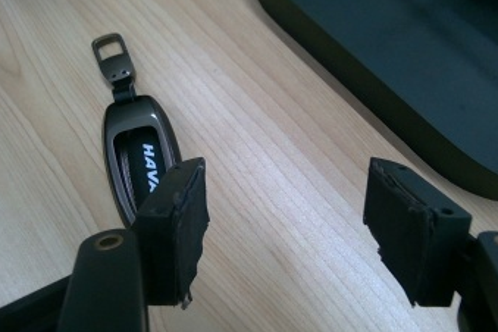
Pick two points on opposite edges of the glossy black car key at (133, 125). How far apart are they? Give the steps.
Real span: about 3.7 cm
Edge pixels: (103, 134), (167, 116)
Span in the image = sqrt((167 - 103)^2 + (134 - 116)^2) = 66 px
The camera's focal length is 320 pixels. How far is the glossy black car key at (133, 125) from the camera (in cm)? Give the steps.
Depth = focal length * real span / span in the image = 320 * 3.7 / 66 = 17.9 cm
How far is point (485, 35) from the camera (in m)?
0.237
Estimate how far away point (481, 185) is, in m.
0.186
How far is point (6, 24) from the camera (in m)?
0.226
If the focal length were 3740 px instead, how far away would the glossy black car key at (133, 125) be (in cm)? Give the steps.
Depth = focal length * real span / span in the image = 3740 * 3.7 / 66 = 209.7 cm
